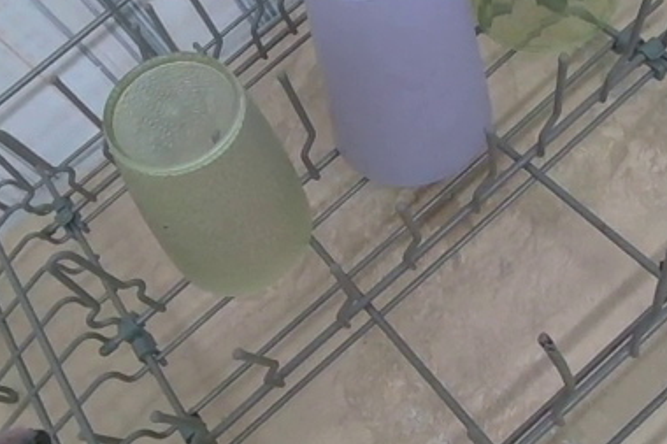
Distance between the dish rack at (x=222, y=371) and the frosted yellow-green cup at (x=202, y=164) please
(1) 17.0 centimeters
(2) 27.2 centimeters
(3) 43.5 centimeters
(4) 10.6 centimeters

(1)

Can you tell how far the frosted yellow-green cup at (x=202, y=164) is from the camera?
(1) 6.8 centimeters
(2) 26.3 centimeters
(3) 3.5 centimeters
(4) 13.4 centimeters

(2)

I need the width of the frosted yellow-green cup at (x=202, y=164).
(1) 10.3 centimeters
(2) 2.6 centimeters
(3) 6.5 centimeters
(4) 4.1 centimeters

(3)

How far away from the viewer does the dish rack at (x=222, y=371) sit?
(1) 39.3 centimeters
(2) 115.9 centimeters
(3) 67.5 centimeters
(4) 22.9 centimeters

(1)

